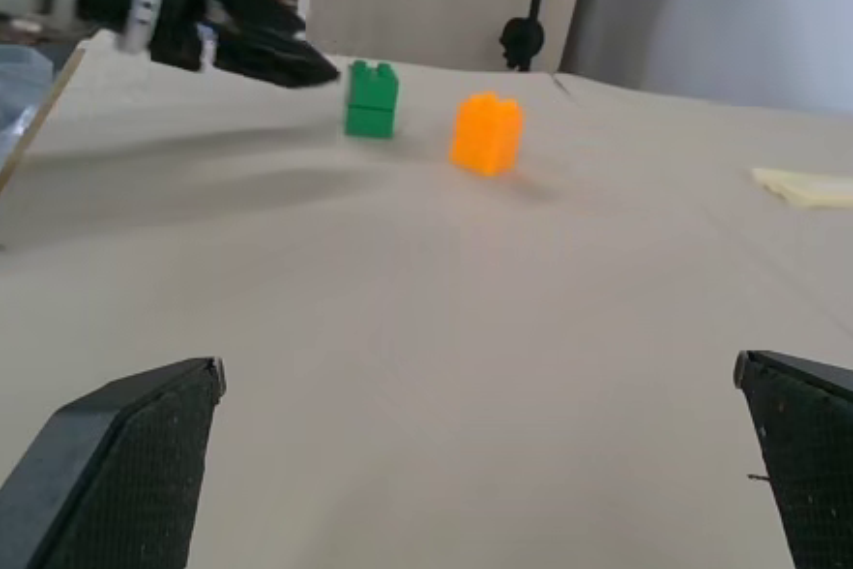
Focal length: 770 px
Measured across, the orange-yellow cube comes to 41 millimeters.
The orange-yellow cube appears at a camera distance of 466 millimeters.
